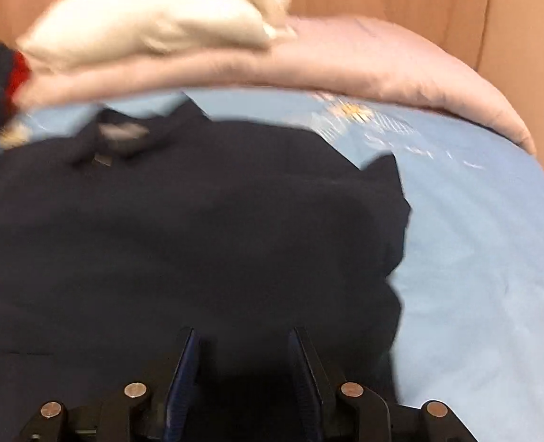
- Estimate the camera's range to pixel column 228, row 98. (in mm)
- The distance between the camera and pixel column 228, row 98 comes out to 448 mm.
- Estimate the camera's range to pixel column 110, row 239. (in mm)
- The distance between the camera and pixel column 110, row 239 comes out to 177 mm.
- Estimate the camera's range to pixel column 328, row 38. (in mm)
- The distance between the camera and pixel column 328, row 38 comes out to 552 mm.
